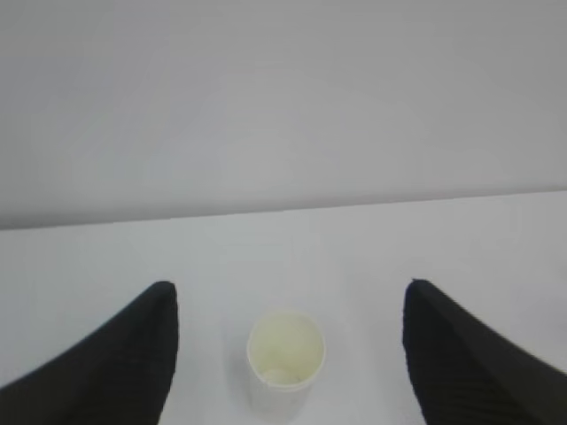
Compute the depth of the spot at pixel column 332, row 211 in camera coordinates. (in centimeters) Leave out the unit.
69.3

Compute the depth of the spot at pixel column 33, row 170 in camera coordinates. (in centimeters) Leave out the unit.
56.3

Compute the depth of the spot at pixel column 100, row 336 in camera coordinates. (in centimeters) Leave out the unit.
8.7

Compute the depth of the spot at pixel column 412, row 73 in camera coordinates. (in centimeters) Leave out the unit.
56.1

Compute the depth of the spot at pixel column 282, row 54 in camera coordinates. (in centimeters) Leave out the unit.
51.0

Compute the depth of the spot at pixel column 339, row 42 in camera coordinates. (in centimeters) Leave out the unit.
51.3

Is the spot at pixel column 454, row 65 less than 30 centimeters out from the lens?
No

